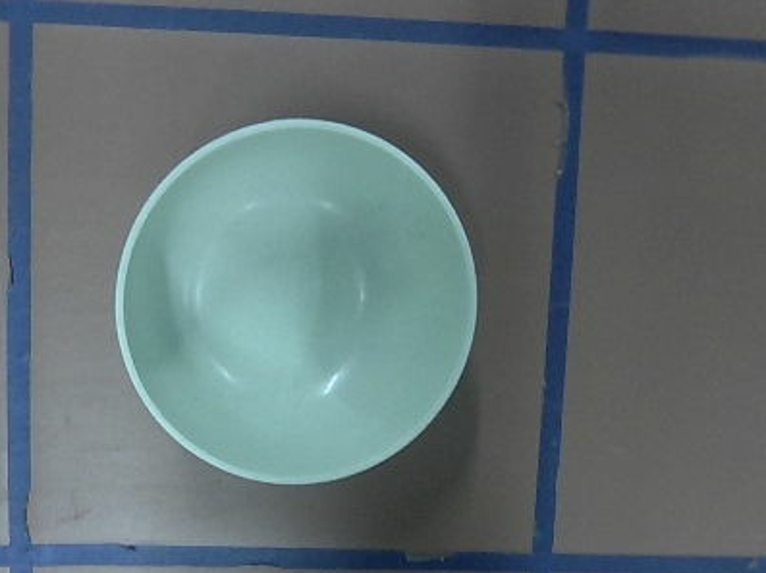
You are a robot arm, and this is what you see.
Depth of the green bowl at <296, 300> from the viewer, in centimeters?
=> Roughly 39.4 cm from the viewpoint.
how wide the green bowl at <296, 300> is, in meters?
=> I'd put it at 0.139 m.
